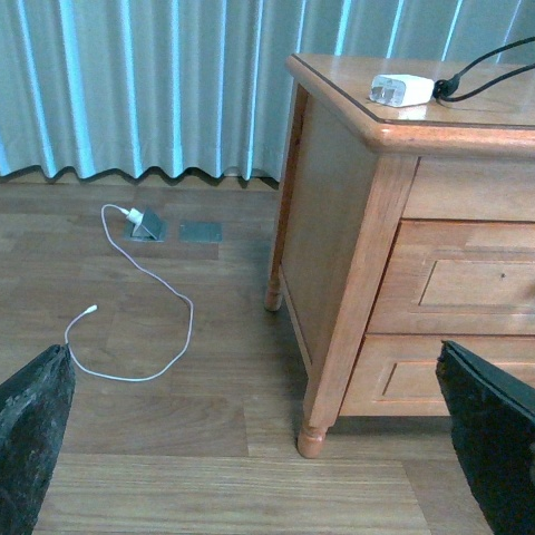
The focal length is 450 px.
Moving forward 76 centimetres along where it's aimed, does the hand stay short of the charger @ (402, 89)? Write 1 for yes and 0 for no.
0
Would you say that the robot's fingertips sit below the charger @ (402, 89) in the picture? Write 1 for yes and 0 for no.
1
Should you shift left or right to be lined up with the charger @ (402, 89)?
right
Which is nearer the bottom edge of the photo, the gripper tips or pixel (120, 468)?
pixel (120, 468)
